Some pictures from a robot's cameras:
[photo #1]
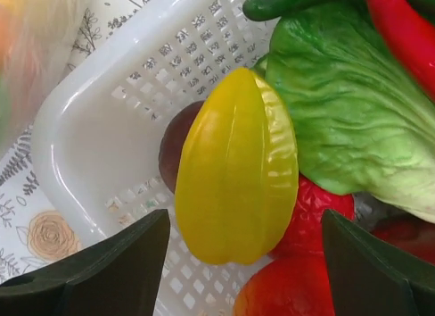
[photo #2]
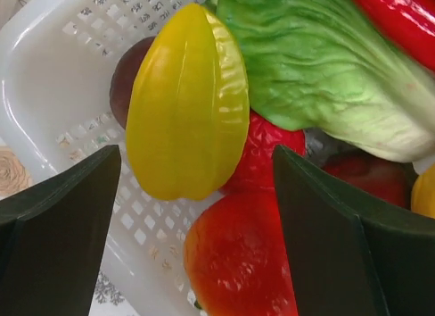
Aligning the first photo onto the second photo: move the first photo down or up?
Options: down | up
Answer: up
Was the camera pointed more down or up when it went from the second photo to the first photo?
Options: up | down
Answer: up
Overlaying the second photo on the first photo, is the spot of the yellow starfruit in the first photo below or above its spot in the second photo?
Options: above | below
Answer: below
